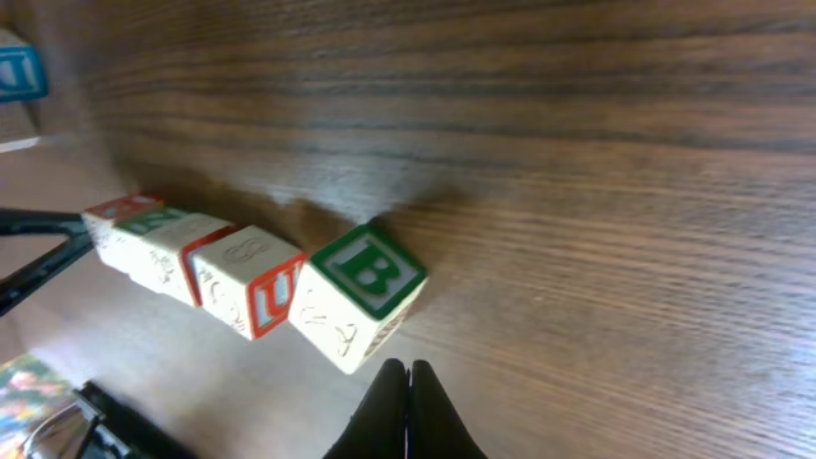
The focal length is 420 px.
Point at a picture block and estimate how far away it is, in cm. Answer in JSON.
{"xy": [361, 282], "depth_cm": 12.3}
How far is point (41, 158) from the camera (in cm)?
30.6
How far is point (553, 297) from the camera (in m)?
0.114
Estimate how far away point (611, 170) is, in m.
0.093
